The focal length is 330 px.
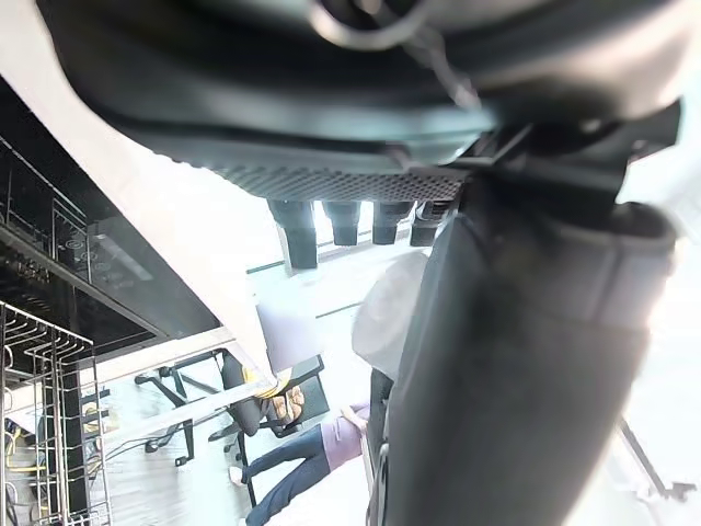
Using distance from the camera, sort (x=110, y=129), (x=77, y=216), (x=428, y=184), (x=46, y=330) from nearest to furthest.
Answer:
(x=428, y=184), (x=110, y=129), (x=77, y=216), (x=46, y=330)

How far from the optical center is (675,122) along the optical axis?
0.043 meters

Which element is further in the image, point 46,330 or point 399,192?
point 46,330

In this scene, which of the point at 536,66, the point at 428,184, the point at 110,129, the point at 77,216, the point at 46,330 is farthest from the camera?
the point at 46,330

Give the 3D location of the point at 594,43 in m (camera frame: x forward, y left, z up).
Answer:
(0.037, -0.025, 0.027)

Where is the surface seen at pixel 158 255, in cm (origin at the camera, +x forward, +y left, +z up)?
(42.7, 27.2, 3.2)

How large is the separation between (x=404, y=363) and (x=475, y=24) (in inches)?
2.29

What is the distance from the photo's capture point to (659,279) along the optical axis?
44 millimetres

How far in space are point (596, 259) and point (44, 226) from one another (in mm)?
452

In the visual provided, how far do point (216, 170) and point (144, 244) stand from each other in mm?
416

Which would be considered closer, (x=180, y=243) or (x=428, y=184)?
(x=428, y=184)

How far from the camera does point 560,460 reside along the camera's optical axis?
54 mm

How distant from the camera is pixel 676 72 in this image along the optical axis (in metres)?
0.039

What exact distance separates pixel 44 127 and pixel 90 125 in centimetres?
4.4

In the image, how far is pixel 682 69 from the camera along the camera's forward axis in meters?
0.038

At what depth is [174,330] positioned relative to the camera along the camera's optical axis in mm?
641

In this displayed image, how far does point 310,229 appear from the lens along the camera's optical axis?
0.127 meters

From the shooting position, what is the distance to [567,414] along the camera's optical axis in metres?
0.052

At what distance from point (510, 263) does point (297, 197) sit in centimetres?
6.1

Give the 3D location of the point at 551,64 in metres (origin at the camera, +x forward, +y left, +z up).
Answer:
(0.039, -0.022, 0.026)

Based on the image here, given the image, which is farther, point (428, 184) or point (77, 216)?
point (77, 216)

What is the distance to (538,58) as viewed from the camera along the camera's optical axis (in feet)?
0.127
